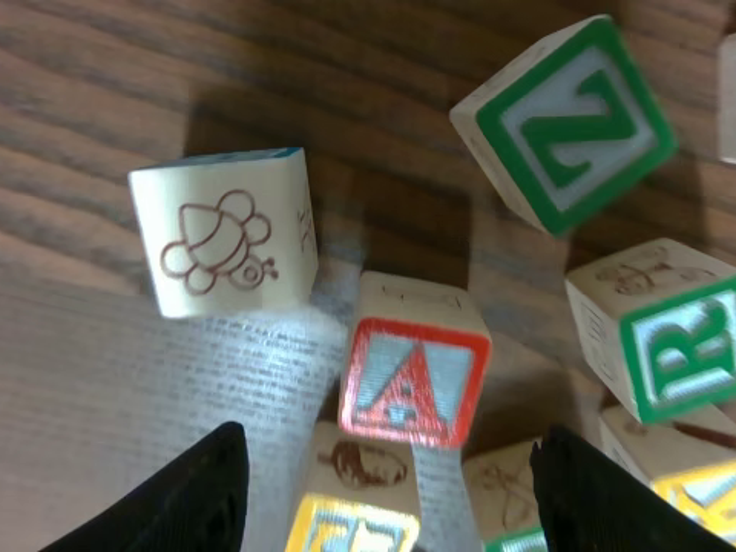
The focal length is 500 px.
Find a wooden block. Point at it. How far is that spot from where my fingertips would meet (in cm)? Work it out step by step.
Where the fingertips would meet: at (383, 452), depth ≈ 9.5 cm
Wooden block: at (420, 338), depth ≈ 10.4 cm
Forward = object depth - fingertip depth = 10.4 - 9.5 = 0.9 cm
Right of the fingertips ≈ 0.8 cm
Down from the fingertips ≈ -2.1 cm
Straight-line distance = √(forward² + right² + down²) = √(0.9² + 0.8² + (-2.1)²) = 2.4 cm
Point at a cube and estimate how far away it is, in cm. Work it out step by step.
Location: (359, 489)
Edges: (300, 485), (420, 513)
Apparent size = √((420 - 300)² + (513 - 485)²) = 123 px
True size ≈ 3.0 cm
Depth = focal length · true size / apparent size = 500 · 3.0 / 123 = 12.2 cm
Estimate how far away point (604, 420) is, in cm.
14.4
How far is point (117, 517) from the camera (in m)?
0.064
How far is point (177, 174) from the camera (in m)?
0.092
